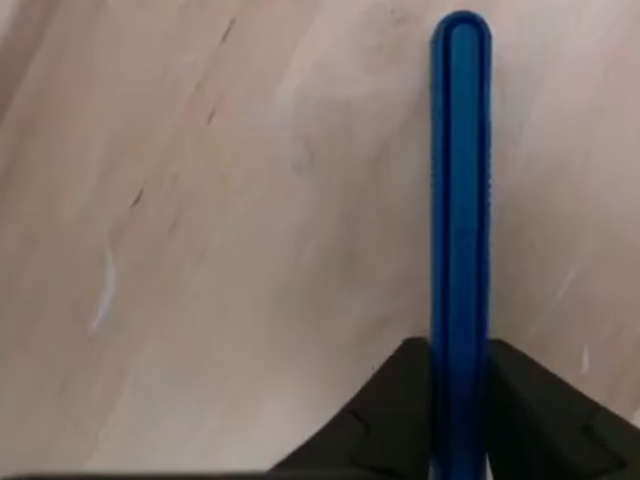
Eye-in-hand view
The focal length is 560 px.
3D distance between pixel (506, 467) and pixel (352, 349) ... 38 mm
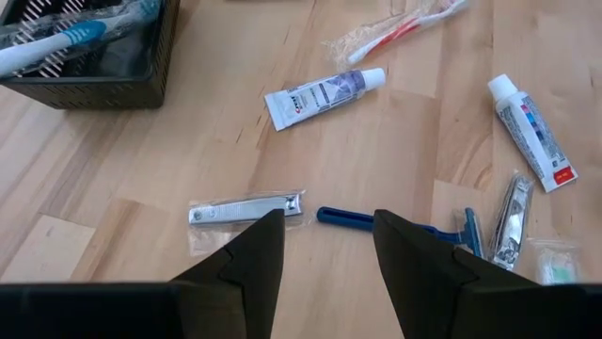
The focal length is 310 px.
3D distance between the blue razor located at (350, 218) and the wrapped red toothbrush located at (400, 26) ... 198 mm
